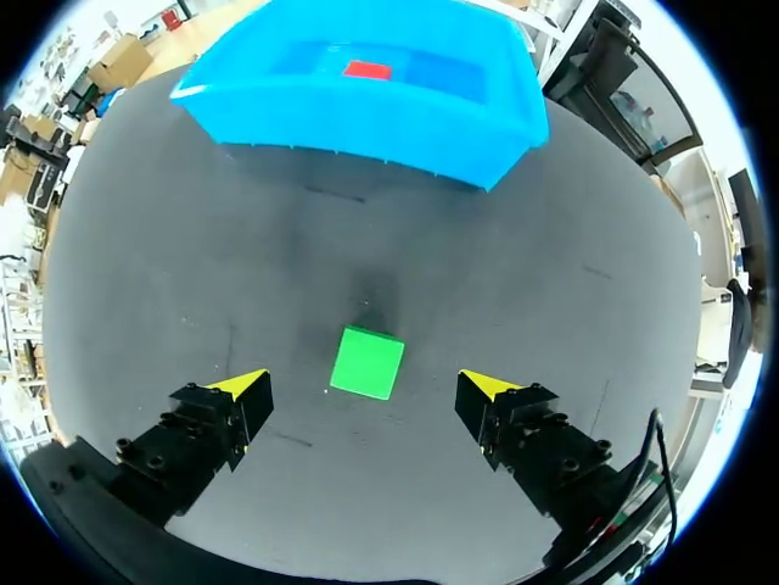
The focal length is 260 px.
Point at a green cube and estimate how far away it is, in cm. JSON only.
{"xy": [368, 363], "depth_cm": 11.4}
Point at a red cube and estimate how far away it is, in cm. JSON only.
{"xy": [368, 71], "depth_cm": 13.0}
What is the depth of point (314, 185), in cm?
15.3
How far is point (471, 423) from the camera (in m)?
0.085
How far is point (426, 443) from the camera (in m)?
0.135
